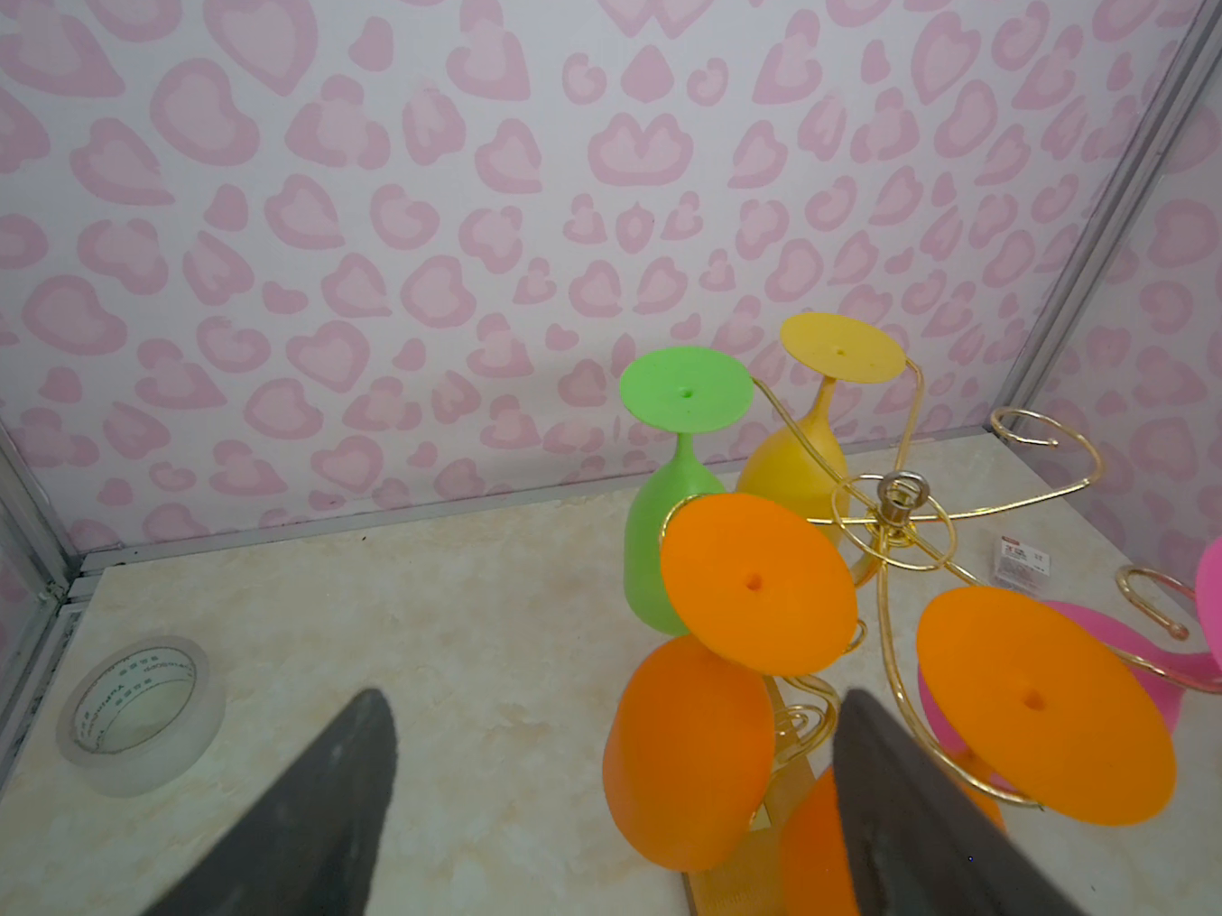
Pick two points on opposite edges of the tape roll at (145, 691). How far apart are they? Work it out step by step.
Physical size ≈ 10.8 cm
Edges: (102, 661), (182, 772)
Size in the image = sqrt((182 - 102)^2 + (772 - 661)^2) = 137 px
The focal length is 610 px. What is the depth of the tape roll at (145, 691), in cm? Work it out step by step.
Depth = focal length * physical size / size in the image = 610 * 10.8 / 137 = 48.1 cm
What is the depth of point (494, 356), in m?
0.644
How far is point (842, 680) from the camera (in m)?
0.572
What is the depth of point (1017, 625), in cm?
22.1
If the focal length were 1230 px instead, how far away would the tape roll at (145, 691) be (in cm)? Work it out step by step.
Depth = focal length * physical size / size in the image = 1230 * 10.8 / 137 = 97.0 cm
